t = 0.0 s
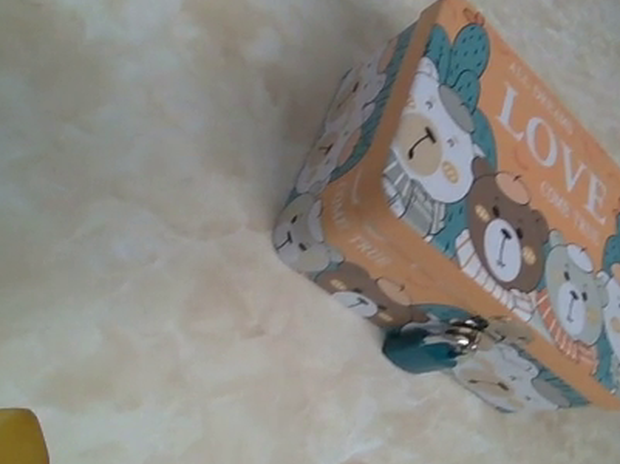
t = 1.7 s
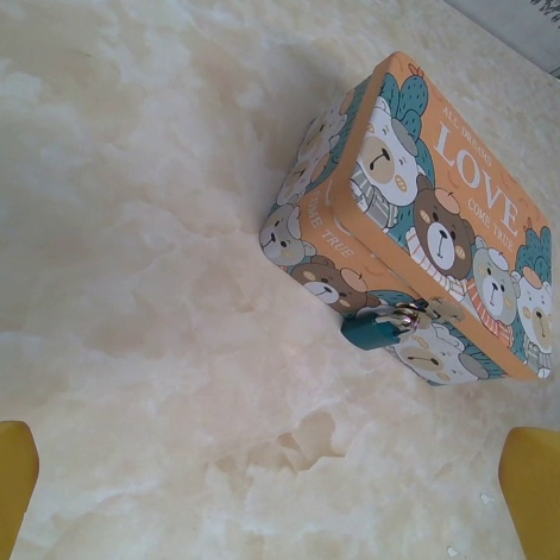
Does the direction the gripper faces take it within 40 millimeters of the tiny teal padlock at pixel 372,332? nope
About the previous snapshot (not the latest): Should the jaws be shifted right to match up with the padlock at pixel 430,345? yep
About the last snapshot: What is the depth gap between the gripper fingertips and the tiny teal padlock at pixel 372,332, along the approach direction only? 157 millimeters along the approach axis.
